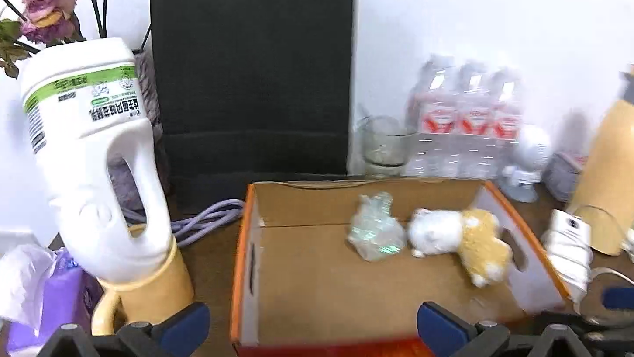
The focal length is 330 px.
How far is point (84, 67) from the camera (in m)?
0.192
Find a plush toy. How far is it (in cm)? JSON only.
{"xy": [467, 232], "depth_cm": 36.7}
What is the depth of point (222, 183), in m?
0.444
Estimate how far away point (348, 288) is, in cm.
36.2
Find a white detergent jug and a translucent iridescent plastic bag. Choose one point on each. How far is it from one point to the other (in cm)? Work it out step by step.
White detergent jug: pixel (81, 94), depth ≈ 19.4 cm
Translucent iridescent plastic bag: pixel (377, 236), depth ≈ 38.0 cm
Offset in the image plane ≈ 28.3 cm
Depth offset = 38.0 − 19.4 = 18.6 cm
Distance = √(offset in the image plane² + depth offset²) = √(28.3² + 18.6²) = 33.9 cm
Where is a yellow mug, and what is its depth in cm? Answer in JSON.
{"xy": [152, 299], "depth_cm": 28.3}
